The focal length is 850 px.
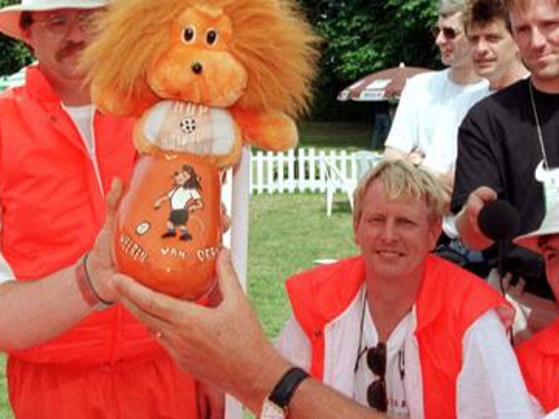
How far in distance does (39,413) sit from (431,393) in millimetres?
1312

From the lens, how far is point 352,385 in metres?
2.82

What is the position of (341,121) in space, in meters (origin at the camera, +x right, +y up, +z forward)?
(2.30, 3.27, 31.50)

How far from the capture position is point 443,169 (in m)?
4.34

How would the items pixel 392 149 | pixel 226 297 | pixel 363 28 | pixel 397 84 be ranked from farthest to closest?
pixel 363 28 > pixel 397 84 > pixel 392 149 > pixel 226 297

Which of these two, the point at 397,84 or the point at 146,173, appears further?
the point at 397,84

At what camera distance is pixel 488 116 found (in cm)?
334

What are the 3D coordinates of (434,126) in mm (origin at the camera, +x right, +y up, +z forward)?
(825, 445, 4535)

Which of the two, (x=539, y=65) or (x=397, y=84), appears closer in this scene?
(x=539, y=65)

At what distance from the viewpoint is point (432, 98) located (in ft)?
15.2

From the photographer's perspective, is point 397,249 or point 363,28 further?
point 363,28

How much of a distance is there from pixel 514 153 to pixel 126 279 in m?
2.07

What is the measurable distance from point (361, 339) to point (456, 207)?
32.4 inches

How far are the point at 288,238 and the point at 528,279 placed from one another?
7.73 meters

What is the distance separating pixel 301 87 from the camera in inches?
67.8

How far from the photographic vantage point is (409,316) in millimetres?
2835

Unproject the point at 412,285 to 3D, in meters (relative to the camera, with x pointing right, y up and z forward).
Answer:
(0.45, -0.26, 2.88)

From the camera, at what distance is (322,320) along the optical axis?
2.84 m

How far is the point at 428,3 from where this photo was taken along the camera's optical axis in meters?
25.4

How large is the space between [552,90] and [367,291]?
1.11 meters

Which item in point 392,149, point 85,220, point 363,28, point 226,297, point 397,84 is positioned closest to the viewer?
point 226,297

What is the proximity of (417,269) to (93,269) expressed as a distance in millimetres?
1320

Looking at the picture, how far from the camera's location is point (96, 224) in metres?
2.84
